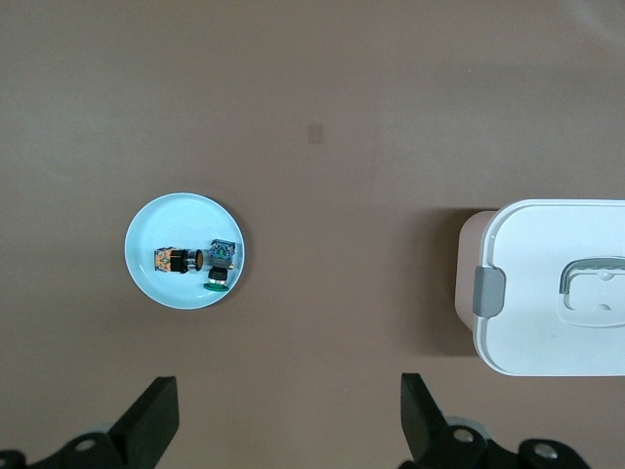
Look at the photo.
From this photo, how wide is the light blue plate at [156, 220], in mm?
about 185 mm
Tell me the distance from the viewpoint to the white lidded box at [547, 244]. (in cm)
about 47.6 cm
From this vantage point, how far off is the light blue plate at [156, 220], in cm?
about 59.7 cm
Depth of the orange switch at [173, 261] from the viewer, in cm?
about 57.6 cm
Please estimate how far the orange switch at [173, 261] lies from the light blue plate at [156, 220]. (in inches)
about 3.0 in
